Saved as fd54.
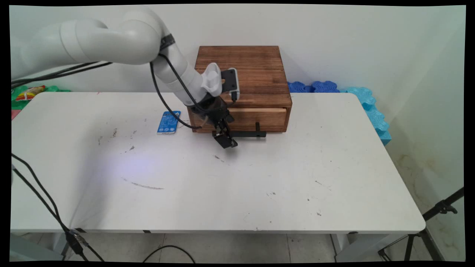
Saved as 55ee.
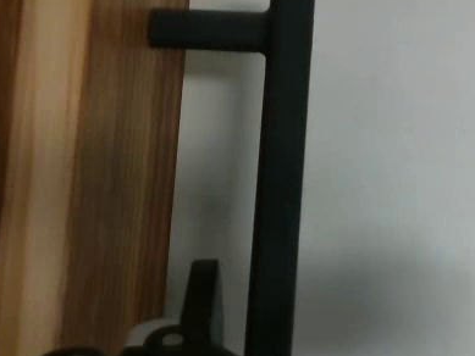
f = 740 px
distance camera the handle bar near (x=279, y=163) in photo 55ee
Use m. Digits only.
0.241
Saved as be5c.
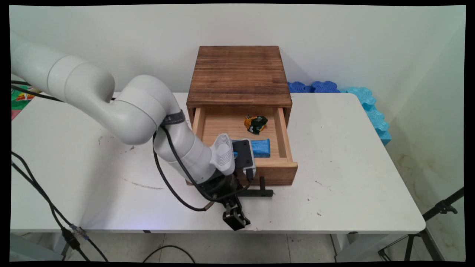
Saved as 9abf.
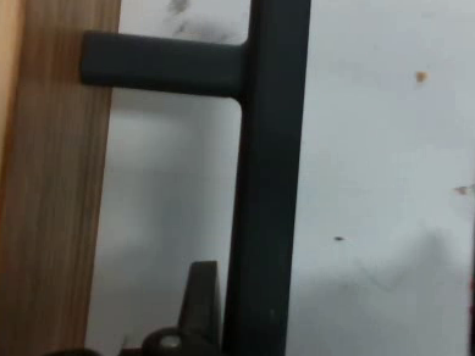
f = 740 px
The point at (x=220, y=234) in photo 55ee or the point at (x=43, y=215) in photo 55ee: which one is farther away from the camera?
point at (x=220, y=234) in photo 55ee
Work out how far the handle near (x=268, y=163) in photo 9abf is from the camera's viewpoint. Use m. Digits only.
0.160
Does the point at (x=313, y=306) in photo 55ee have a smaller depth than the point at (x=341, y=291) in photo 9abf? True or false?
False.
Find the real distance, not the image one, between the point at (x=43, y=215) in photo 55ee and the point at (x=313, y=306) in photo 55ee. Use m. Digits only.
0.131
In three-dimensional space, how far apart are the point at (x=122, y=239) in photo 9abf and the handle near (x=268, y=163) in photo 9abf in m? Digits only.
0.093
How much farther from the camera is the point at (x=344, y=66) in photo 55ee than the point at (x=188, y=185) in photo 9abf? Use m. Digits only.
0.056
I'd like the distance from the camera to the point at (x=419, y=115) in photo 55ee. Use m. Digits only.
0.290
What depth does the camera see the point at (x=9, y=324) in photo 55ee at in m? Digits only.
0.184
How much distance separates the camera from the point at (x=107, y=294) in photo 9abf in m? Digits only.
0.236
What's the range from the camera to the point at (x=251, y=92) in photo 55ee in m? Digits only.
0.303
